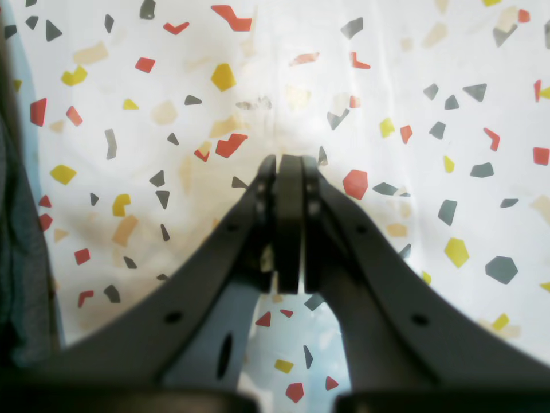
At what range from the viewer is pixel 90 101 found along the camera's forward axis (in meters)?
0.163

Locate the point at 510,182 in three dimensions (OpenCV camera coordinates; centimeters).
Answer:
(11.2, -1.1, 14.2)

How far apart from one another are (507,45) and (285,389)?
200mm

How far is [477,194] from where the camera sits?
14.4 centimetres

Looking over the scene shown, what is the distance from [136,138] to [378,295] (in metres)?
0.144

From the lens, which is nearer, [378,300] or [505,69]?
[378,300]

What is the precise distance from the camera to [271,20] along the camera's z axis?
14.8 centimetres

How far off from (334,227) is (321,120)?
3.10 inches

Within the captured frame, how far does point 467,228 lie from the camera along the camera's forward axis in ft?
0.479

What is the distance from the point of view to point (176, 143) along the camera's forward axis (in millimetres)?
160

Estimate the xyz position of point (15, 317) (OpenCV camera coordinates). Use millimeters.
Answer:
(-136, 58, 172)

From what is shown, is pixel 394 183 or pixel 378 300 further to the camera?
pixel 394 183

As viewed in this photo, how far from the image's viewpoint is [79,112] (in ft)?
0.539

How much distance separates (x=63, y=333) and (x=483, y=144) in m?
0.238

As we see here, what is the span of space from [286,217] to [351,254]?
0.023 meters

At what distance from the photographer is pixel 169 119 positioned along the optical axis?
0.521ft

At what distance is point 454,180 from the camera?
0.145 meters

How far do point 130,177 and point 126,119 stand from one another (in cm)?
2.9

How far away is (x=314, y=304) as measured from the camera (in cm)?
15.8

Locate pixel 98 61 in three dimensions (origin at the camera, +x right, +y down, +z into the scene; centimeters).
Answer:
(-8.7, -7.2, 16.0)
